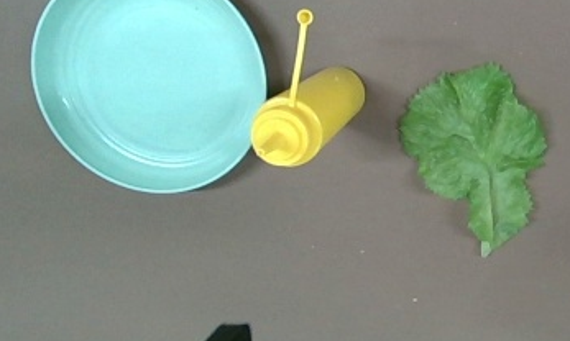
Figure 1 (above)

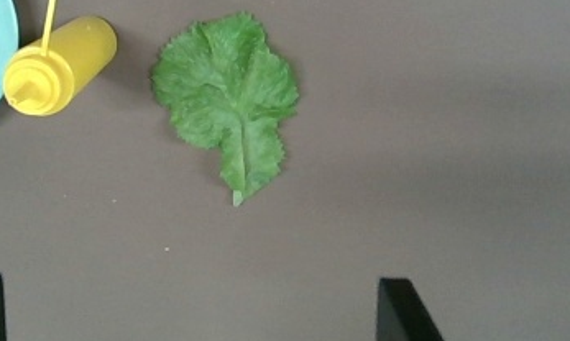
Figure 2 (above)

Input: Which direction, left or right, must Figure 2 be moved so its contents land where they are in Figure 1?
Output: right
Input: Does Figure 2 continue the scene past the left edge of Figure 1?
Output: no
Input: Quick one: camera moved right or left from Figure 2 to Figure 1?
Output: left
